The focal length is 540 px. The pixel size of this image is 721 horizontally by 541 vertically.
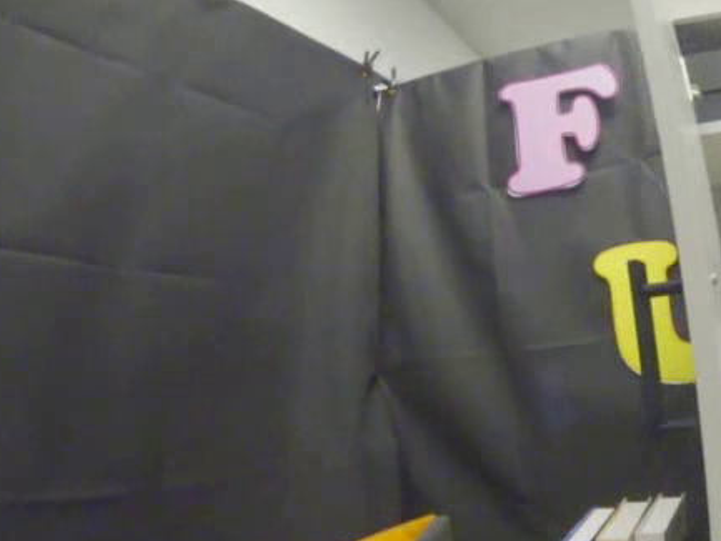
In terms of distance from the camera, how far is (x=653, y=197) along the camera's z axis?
84.6cm

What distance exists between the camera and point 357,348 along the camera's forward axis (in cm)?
117.9

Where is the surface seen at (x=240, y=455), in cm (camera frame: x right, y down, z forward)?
(-29.4, 43.8, 109.3)

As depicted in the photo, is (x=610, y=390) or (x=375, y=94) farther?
(x=375, y=94)

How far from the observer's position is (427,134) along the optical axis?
1178mm

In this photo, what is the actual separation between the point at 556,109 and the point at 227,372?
93.4cm

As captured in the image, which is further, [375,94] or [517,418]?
[375,94]

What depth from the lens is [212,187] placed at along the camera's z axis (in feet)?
3.83

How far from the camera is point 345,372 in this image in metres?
1.19

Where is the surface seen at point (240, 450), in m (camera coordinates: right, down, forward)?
(-0.292, 0.425, 1.093)

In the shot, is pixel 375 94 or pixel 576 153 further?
pixel 375 94

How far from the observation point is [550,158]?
0.99 m

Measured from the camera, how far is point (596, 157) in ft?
3.03

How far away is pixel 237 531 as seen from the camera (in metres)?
1.03

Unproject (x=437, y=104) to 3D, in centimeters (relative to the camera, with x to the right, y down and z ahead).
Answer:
(15.9, -44.0, 119.2)

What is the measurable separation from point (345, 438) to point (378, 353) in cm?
24.1

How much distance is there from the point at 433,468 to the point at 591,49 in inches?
42.66

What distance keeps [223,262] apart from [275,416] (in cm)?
39.0

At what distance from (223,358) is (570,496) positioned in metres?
0.77

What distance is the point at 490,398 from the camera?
0.98 m

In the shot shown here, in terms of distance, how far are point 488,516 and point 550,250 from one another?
2.083 feet
